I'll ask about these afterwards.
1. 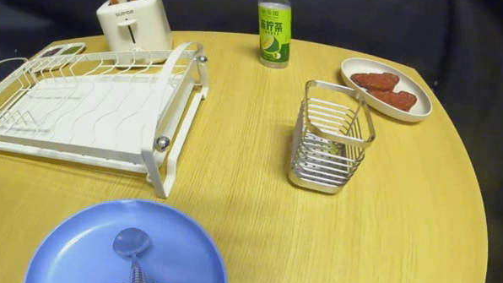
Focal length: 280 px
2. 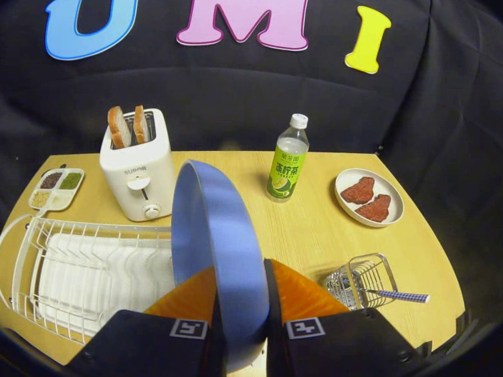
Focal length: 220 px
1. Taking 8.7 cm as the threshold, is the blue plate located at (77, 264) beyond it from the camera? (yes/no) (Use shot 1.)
Yes.
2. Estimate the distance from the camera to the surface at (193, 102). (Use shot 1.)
41.3 cm.
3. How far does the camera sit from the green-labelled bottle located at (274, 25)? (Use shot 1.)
Maybe 47.1 cm.
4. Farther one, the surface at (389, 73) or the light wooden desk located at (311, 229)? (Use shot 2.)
Farther: the surface at (389, 73)
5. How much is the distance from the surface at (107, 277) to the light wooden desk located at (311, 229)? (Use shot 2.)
They're about 39.3 cm apart.
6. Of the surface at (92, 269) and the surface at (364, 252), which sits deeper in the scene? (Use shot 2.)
The farther one is the surface at (364, 252).
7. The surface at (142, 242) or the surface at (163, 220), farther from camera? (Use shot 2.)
I think the surface at (163, 220).
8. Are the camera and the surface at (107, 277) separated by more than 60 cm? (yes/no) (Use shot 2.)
No.
